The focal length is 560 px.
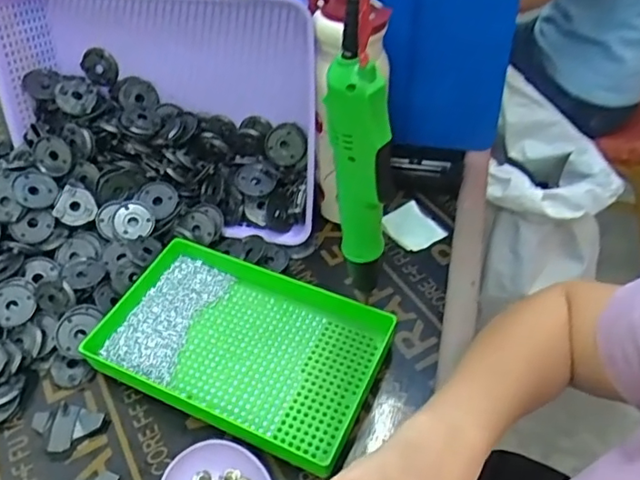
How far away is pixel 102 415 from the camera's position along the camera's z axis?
0.486 meters

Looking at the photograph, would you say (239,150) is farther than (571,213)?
No

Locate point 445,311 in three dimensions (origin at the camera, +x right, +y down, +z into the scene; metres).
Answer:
(0.121, 0.069, 0.545)

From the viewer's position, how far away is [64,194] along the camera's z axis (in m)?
0.576

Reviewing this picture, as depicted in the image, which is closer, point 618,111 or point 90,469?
point 90,469

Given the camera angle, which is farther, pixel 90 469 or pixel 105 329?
pixel 105 329

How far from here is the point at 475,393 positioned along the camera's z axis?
1.261 ft

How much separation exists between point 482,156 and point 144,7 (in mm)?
404

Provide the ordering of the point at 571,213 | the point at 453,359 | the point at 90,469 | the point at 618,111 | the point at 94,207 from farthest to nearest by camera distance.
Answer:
the point at 618,111
the point at 571,213
the point at 94,207
the point at 453,359
the point at 90,469

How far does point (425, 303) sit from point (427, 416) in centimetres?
21.0

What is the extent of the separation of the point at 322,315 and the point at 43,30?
1.407 feet

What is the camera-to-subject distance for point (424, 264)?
585mm

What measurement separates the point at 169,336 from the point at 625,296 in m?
0.377

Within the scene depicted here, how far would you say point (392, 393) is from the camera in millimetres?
488

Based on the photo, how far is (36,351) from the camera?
1.715 ft

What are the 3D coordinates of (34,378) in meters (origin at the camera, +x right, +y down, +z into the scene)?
(-0.263, 0.127, 0.518)

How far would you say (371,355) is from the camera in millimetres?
504

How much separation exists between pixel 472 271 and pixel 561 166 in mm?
562

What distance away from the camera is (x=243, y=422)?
1.545 ft

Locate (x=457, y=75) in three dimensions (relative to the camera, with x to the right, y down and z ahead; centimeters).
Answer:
(16.4, -19.5, 67.0)

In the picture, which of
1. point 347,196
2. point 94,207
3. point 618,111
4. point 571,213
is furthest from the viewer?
point 618,111

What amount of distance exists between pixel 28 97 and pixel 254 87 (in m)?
0.239

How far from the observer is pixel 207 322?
536mm
